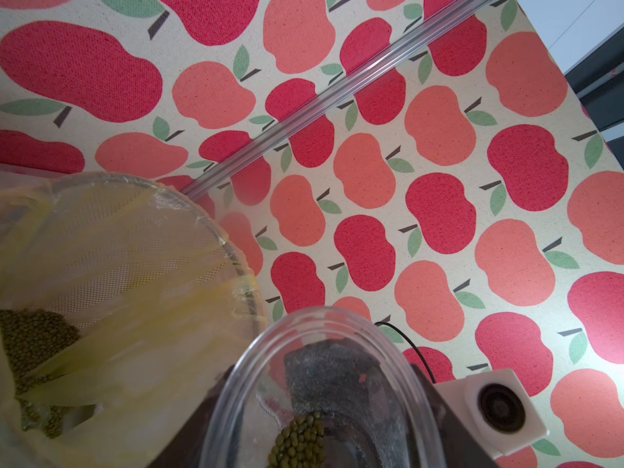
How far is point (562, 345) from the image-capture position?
1.823 ft

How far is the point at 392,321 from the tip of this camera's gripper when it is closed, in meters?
0.61

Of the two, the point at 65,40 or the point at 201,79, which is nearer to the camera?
the point at 65,40

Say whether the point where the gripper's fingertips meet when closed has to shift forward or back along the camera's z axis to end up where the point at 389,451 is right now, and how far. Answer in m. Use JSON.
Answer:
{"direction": "back", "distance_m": 0.025}

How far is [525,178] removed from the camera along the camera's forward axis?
567 mm

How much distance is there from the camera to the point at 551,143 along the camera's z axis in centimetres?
55.4

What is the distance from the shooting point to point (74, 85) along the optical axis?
1.240 feet

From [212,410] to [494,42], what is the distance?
82.8cm

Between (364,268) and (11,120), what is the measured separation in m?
0.67

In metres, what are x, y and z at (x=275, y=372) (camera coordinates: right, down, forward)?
(-0.012, 0.042, 0.087)

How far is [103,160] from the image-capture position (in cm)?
52.5

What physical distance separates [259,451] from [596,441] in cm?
87.2

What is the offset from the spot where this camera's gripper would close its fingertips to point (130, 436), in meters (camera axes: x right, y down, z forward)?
(-0.172, 0.128, 0.158)

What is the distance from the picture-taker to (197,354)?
289 mm

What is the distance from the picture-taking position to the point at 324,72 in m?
0.61

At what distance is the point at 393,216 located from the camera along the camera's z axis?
0.65 meters

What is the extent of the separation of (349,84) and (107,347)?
68.0 centimetres

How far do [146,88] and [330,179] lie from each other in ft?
1.38

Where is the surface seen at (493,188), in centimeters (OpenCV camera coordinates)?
(42.1, -9.7, 58.6)

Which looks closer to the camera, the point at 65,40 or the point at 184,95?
the point at 65,40

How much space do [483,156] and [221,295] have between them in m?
0.62

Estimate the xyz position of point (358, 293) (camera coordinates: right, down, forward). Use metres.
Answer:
(0.123, 0.143, 0.674)

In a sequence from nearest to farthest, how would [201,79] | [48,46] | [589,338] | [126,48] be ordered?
[48,46], [126,48], [201,79], [589,338]

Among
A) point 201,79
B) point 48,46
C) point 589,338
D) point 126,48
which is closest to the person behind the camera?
point 48,46

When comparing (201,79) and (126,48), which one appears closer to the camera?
(126,48)

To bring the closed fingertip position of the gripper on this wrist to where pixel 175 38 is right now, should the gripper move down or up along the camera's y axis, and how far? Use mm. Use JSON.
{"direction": "up", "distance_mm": 317}

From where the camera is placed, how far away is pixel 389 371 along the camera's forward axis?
0.252ft
